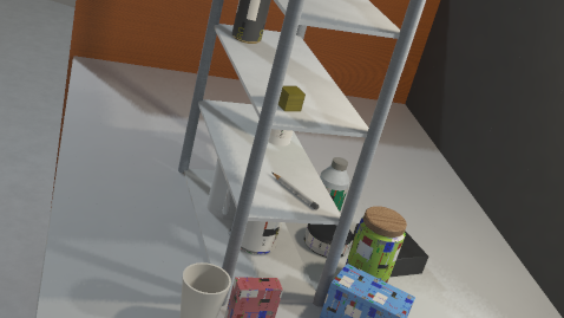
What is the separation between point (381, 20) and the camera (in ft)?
3.407

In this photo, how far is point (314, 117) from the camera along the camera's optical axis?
1.075 m

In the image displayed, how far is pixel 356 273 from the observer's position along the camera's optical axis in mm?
1184

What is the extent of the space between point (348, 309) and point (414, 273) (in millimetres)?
244

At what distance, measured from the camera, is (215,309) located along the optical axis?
1.062 meters

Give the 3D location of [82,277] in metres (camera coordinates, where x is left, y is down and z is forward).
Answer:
(0.302, 0.178, 1.133)

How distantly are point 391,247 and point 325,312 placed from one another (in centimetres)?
14.6

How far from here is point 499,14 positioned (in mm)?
1652

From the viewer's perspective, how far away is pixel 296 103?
3.512 ft

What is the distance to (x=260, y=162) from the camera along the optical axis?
103.5cm

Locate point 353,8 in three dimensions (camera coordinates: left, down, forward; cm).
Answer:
(-10.2, -21.3, 105.7)

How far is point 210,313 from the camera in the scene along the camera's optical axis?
1063mm

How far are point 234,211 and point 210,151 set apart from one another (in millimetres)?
257

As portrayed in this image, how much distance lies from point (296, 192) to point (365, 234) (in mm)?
132

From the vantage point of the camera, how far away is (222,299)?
3.480 ft

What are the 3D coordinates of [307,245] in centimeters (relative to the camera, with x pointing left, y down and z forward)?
(-4.5, 15.4, 134.2)
